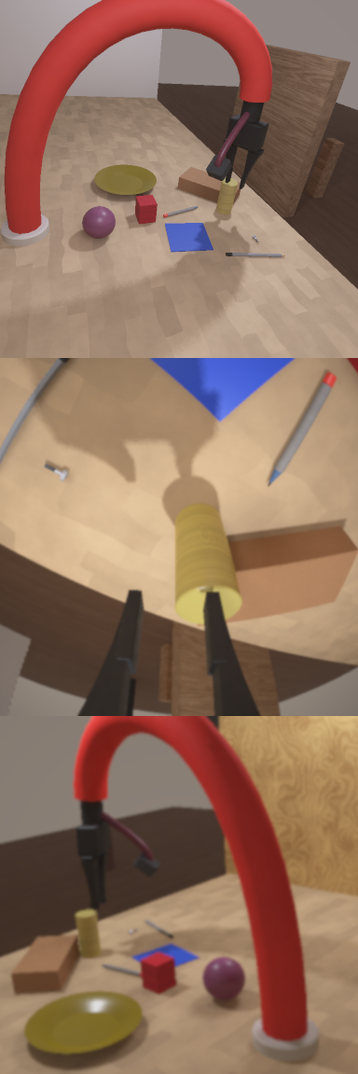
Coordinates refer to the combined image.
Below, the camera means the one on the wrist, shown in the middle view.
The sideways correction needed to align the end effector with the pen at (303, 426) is nine centimetres right.
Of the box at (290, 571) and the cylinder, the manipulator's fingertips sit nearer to the cylinder.
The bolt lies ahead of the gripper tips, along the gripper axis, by nine centimetres.
